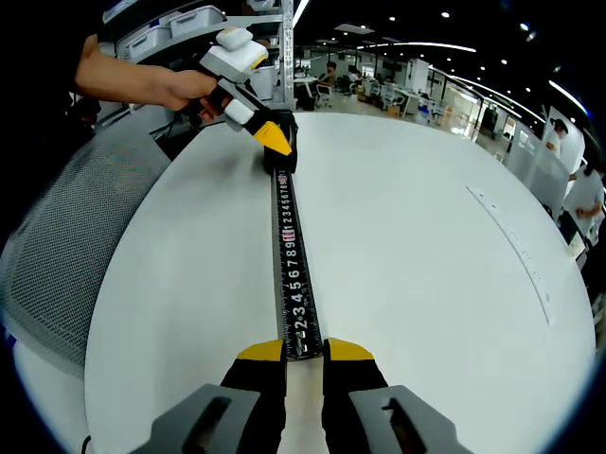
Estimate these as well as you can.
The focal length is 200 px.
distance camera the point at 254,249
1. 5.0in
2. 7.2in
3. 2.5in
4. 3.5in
2.
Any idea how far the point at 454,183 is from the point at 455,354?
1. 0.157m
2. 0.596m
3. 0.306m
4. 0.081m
3.
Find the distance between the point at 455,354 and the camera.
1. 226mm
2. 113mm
2.
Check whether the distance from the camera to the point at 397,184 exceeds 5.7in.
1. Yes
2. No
1.
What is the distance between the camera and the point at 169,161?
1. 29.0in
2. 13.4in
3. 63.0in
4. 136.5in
2.
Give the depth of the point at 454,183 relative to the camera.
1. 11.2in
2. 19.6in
1.
